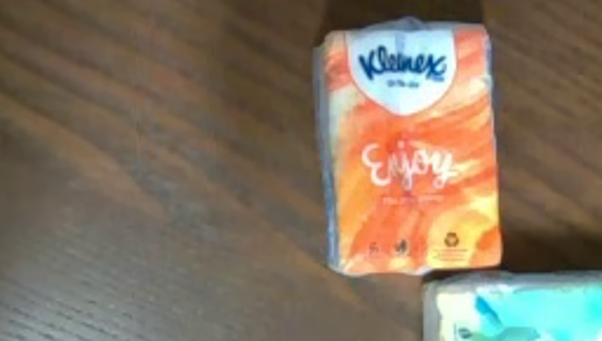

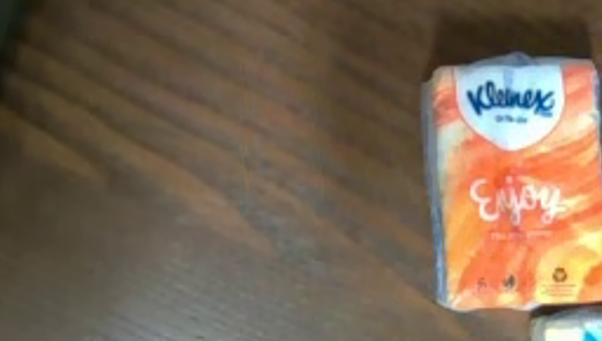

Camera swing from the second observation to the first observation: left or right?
right
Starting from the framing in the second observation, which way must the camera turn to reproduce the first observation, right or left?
right
